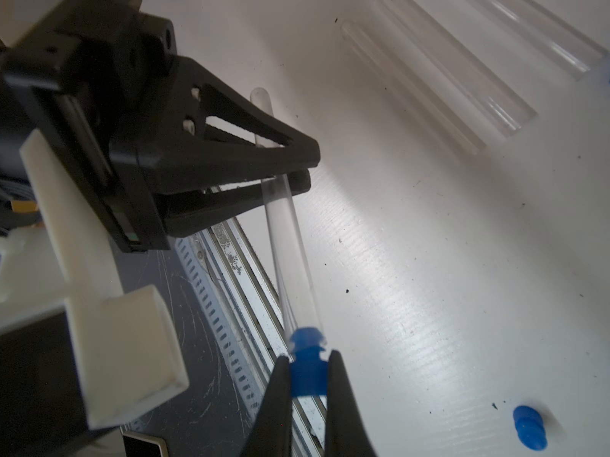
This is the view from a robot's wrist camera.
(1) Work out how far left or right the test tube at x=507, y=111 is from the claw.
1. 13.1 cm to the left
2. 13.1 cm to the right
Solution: 2.
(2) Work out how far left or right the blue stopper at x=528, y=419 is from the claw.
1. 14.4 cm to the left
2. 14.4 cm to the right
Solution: 2.
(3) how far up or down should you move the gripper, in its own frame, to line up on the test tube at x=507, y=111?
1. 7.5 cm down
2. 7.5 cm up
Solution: 2.
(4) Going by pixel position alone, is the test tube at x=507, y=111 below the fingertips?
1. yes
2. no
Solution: 2.
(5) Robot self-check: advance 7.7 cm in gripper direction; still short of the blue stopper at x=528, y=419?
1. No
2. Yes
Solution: 1.
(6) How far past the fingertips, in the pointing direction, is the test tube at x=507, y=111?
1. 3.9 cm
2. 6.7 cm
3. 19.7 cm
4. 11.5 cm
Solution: 4.
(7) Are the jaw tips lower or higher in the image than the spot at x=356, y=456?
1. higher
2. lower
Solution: 1.
